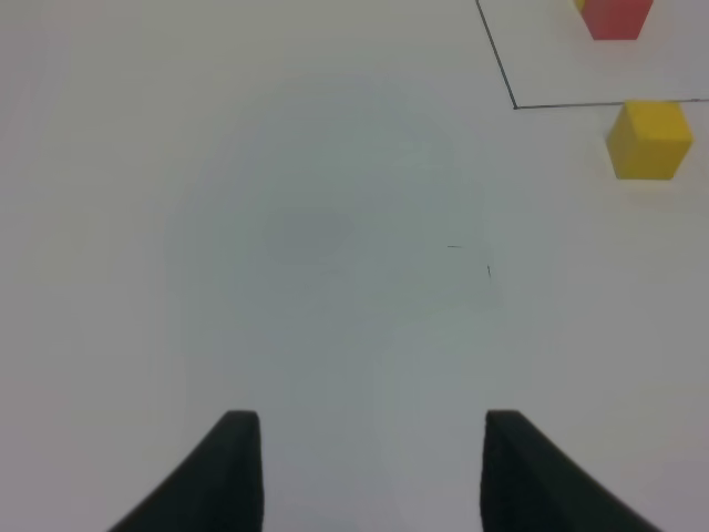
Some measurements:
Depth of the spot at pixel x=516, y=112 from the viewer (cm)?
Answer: 44.6 centimetres
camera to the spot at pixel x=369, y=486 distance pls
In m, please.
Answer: 0.279 metres
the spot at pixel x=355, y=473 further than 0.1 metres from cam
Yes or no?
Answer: yes
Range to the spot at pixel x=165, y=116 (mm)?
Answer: 437 millimetres
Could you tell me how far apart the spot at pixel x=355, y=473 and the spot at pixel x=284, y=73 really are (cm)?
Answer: 29.3 centimetres
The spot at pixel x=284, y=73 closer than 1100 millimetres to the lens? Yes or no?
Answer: yes
